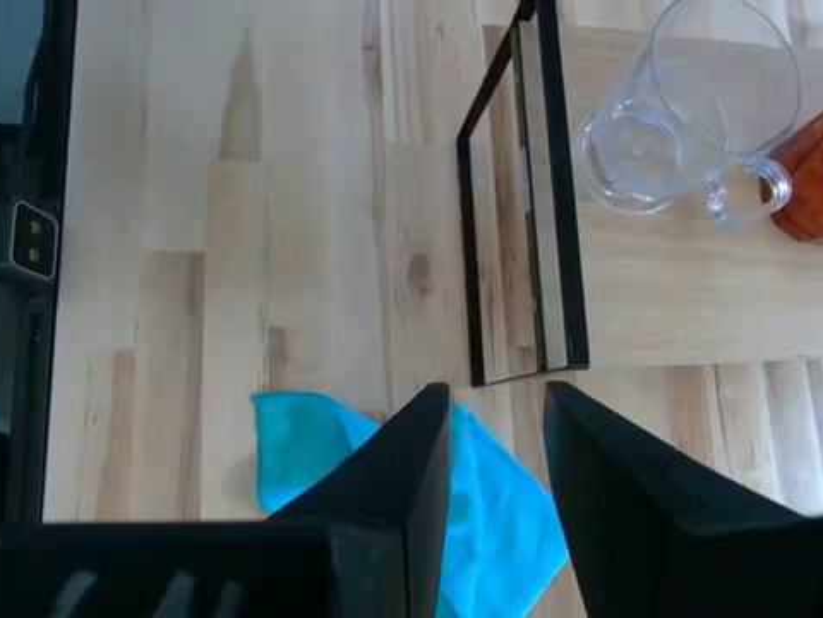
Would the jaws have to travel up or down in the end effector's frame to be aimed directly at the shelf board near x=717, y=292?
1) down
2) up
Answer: 1
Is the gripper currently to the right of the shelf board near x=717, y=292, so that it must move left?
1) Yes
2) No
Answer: 2
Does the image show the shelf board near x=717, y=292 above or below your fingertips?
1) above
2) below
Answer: 1
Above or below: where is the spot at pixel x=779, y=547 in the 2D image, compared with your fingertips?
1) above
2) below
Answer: 2
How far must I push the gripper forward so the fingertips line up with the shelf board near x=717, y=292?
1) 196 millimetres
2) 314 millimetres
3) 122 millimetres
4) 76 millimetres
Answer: 1
